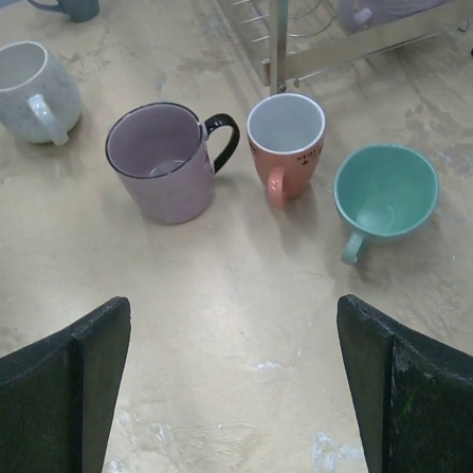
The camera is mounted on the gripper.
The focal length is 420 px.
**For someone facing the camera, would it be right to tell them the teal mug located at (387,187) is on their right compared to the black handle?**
no

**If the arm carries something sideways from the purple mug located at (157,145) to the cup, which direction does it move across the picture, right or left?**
right

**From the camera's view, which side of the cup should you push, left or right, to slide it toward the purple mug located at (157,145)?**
right

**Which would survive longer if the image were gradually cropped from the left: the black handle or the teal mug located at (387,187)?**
the teal mug

